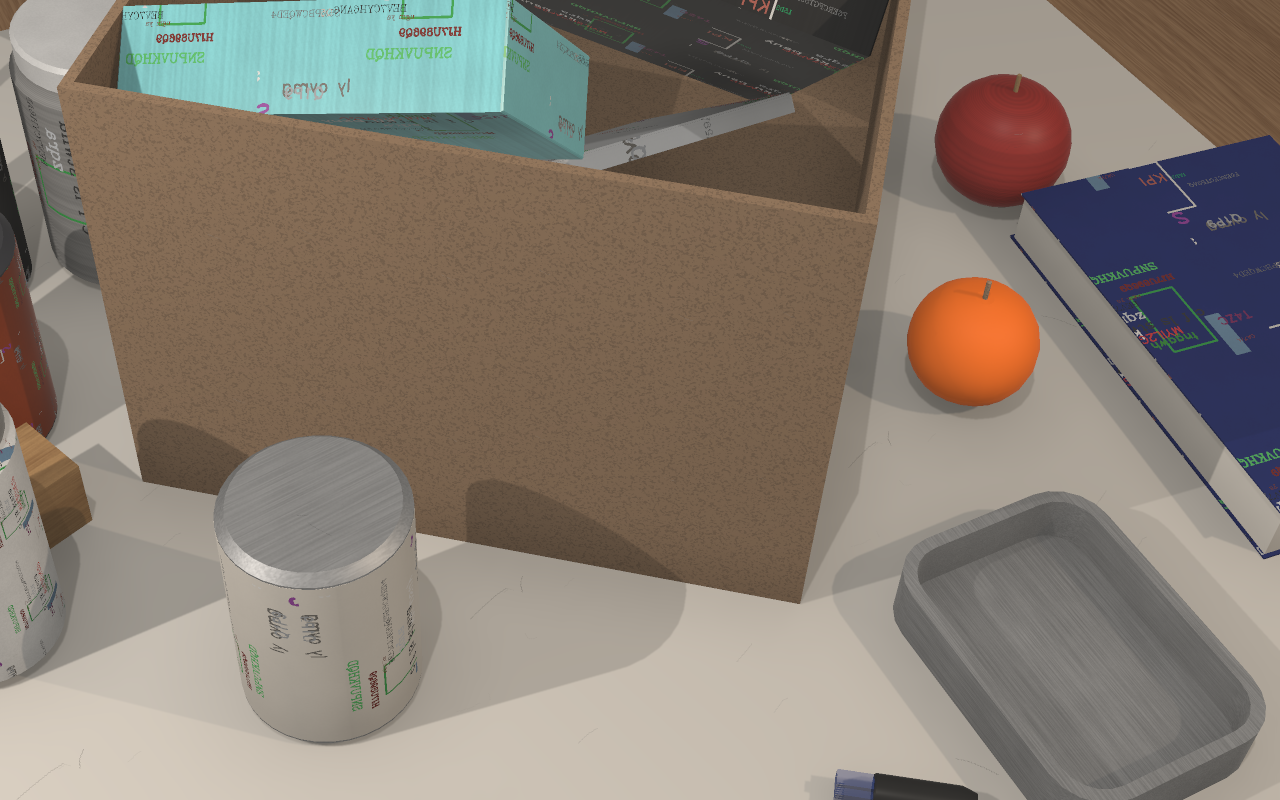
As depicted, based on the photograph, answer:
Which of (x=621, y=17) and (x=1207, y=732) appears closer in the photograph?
(x=1207, y=732)

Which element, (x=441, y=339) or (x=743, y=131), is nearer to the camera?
(x=441, y=339)

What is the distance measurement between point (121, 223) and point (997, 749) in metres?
0.408

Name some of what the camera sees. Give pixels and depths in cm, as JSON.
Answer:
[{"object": "box", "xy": [372, 68], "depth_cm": 65.9}, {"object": "can", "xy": [322, 586], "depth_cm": 65.2}]

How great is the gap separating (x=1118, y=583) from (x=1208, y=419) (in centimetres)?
9.8

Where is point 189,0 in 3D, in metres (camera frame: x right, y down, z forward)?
(-0.188, -0.167, 0.759)

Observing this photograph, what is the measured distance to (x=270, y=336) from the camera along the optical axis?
2.402 ft

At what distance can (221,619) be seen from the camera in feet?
2.523

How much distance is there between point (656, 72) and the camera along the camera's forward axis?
1.044m

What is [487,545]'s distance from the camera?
804 millimetres

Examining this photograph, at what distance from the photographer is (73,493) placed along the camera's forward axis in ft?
2.564

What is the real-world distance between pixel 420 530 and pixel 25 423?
177 mm

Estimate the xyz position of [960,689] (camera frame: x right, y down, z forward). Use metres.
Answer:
(0.133, 0.120, 0.753)

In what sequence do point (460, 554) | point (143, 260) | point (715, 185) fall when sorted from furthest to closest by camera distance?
point (715, 185) > point (460, 554) > point (143, 260)

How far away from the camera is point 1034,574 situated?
2.648ft

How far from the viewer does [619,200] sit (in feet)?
2.120

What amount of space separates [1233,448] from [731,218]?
31.6cm

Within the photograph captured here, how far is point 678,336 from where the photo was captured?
0.689m
